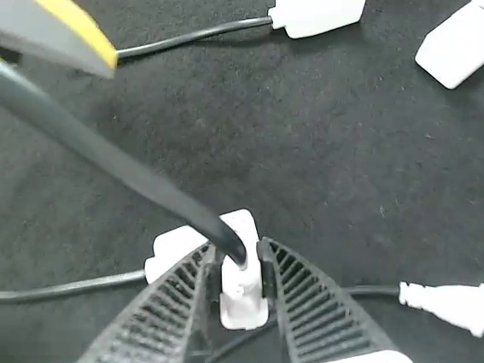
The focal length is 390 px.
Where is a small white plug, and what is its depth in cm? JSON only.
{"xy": [471, 307], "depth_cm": 17.1}
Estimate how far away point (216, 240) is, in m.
0.101
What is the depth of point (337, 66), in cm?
23.2
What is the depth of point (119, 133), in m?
0.221
